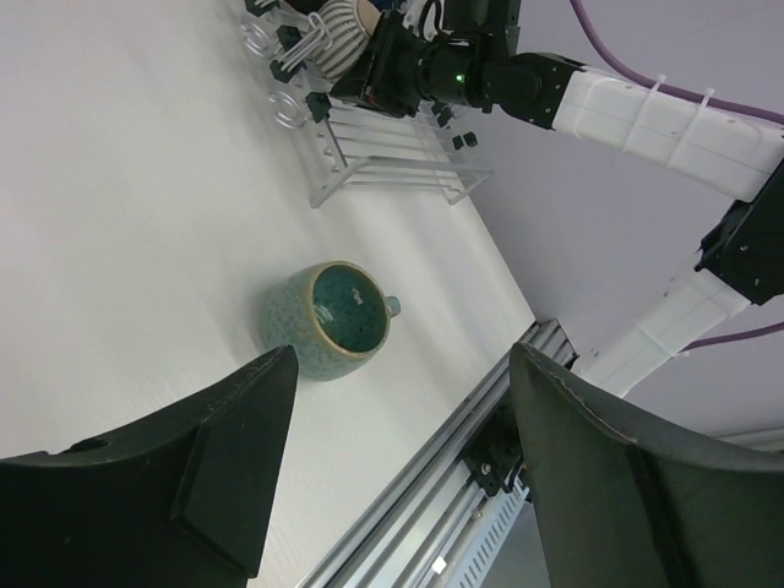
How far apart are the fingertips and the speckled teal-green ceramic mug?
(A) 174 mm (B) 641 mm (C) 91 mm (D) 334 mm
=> D
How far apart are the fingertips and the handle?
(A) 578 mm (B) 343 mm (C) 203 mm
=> B
